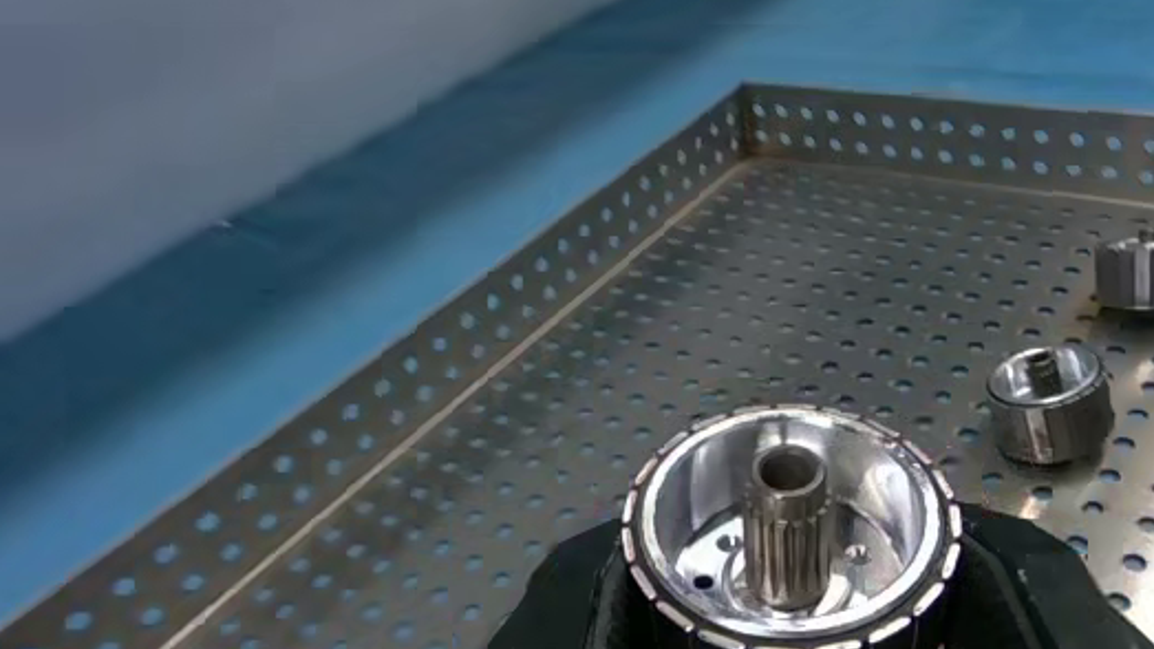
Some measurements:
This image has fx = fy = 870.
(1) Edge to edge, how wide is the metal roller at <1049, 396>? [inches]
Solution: Roughly 1.3 inches
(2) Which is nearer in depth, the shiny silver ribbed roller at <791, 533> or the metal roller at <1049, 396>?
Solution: The shiny silver ribbed roller
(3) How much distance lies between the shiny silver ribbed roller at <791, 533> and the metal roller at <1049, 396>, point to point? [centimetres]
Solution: Roughly 21.4 centimetres
